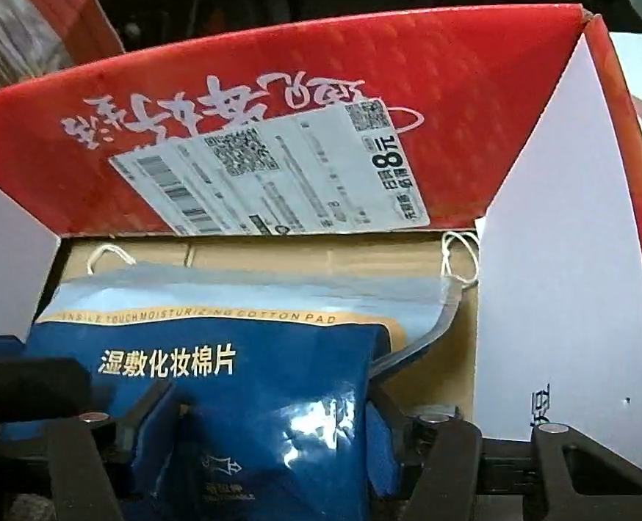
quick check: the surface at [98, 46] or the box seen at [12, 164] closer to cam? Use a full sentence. Comparing the surface at [98, 46] with the box seen at [12, 164], the nearer to the camera is the box seen at [12, 164].
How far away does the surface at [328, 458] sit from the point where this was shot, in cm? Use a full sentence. The estimated depth of the surface at [328, 458] from the camera is 12.7 cm.
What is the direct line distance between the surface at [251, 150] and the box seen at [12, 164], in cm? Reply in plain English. Straight-line distance, the surface at [251, 150] to the box seen at [12, 164]: 13.2 cm.
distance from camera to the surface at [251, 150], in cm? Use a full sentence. The surface at [251, 150] appears at a camera distance of 21.2 cm.
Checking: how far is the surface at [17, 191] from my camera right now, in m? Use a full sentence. Seen from the camera, the surface at [17, 191] lies at a depth of 0.264 m.
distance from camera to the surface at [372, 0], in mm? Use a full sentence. The depth of the surface at [372, 0] is 760 mm.
